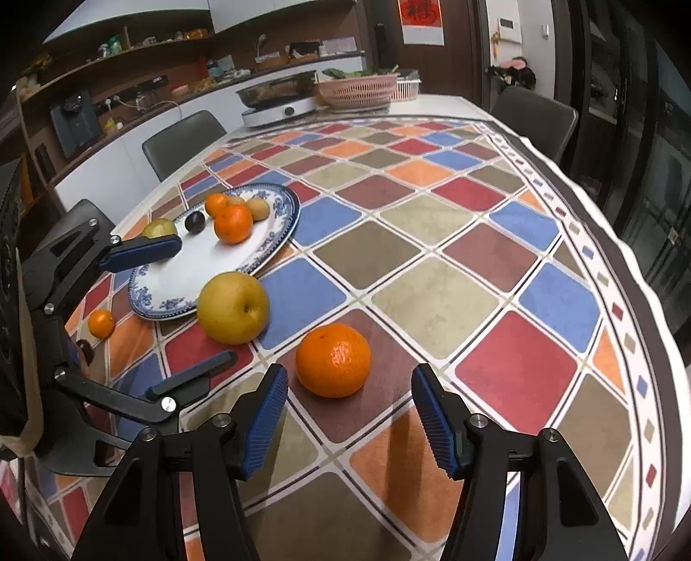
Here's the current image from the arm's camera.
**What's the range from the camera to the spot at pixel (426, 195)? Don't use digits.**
twenty-six centimetres

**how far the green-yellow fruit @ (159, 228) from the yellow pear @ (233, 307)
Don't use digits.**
nineteen centimetres

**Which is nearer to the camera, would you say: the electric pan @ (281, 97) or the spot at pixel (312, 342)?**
the spot at pixel (312, 342)

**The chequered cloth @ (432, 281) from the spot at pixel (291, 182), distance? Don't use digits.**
twenty-four centimetres

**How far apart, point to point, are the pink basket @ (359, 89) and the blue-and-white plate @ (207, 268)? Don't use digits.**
sixty centimetres

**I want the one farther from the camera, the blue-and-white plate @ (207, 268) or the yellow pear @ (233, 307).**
the blue-and-white plate

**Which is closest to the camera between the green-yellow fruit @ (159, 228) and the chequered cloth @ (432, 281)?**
the chequered cloth

